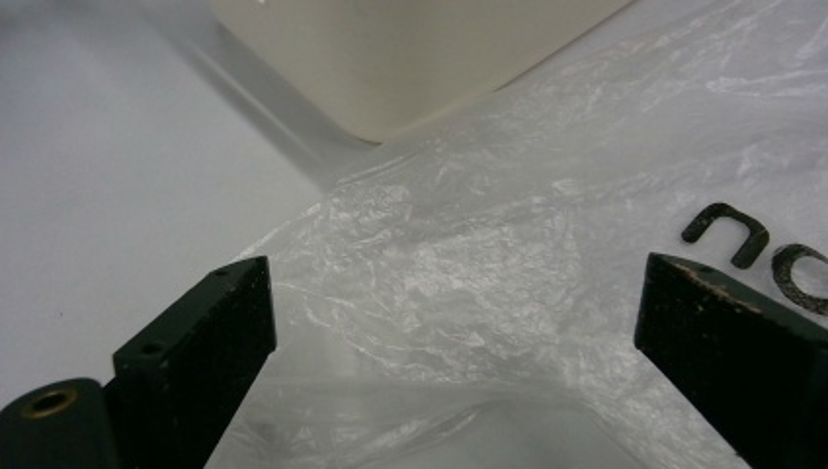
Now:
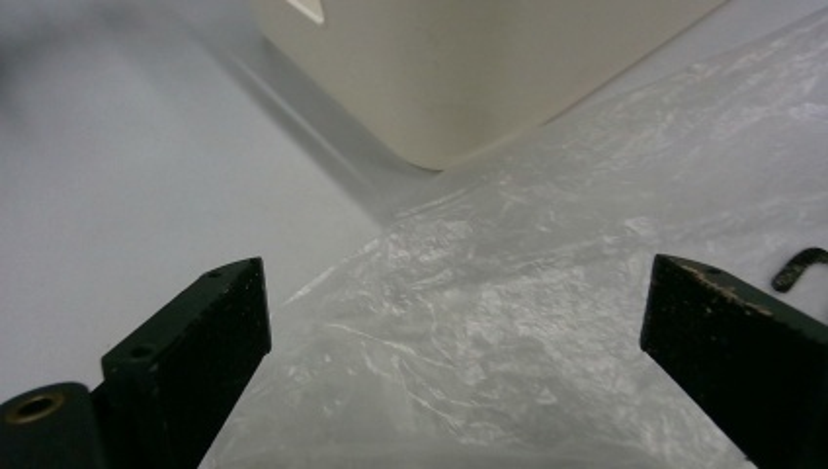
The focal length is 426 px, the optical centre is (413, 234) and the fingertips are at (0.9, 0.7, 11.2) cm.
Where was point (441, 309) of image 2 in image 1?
[380, 266]
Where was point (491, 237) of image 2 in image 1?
[427, 200]
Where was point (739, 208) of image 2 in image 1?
[655, 169]
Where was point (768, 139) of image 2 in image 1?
[686, 109]
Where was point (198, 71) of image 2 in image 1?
[152, 54]
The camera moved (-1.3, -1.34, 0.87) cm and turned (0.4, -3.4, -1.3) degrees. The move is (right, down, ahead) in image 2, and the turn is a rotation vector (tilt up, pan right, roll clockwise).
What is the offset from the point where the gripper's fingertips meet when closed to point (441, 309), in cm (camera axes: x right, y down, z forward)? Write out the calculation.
Same point in image 1: (380, 266)
Lens distortion: small
Corrected for the turn = (380, 266) rotated by (-0.4, 3.4, 1.3) degrees = (405, 268)
Disparity in y = 268 - 309 = -41 px
Pixels from centre = 268 - 234 = 34 px
Depth = (focal length · move down - pixels from centre · move ahead) / disparity = (426 · (-1.34) - 34 · 0.87) / (-41) = (-570.84 - 29.58) / (-41) = -600.42 / (-41) = 14.6 cm
Right of the camera = (x - centre x) · depth / focal length = (441 - 413) · 14.6 / 426 = 1.0 cm
Down from the camera = (y - centre y) · depth / focal length = (309 - 234) · 14.6 / 426 = 2.6 cm
Offset = (right, down, depth) - fingertips = (1.0, 2.6, 14.6) - (0.9, 0.7, 11.2) = (0.1, 1.9, 3.4) cm
If I closed now, would that point be between the fingertips? no
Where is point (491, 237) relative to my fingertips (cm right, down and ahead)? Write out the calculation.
Same point in image 1: (427, 200)
Lens distortion: small
Corrected for the turn = (427, 200) rotated by (-0.4, 3.4, 1.3) degrees = (453, 203)
Disparity in x = 453 - 491 = -38 px
Pixels from centre = 453 - 413 = 40 px
Depth = (focal length · move right - pixels from centre · move ahead) / disparity = (426 · (-1.3) - 40 · 0.87) / (-38) = (-553.8 - 34.8) / (-38) = -588.6 / (-38) = 15.5 cm
Right of the camera = (x - centre x) · depth / focal length = (491 - 413) · 15.5 / 426 = 2.8 cm
Down from the camera = (y - centre y) · depth / focal length = (237 - 234) · 15.5 / 426 = 0.1 cm
Offset = (right, down, depth) - fingertips = (2.8, 0.1, 15.5) - (0.9, 0.7, 11.2) = (1.9, -0.6, 4.3) cm
If I closed now, would that point be between the fingertips? no
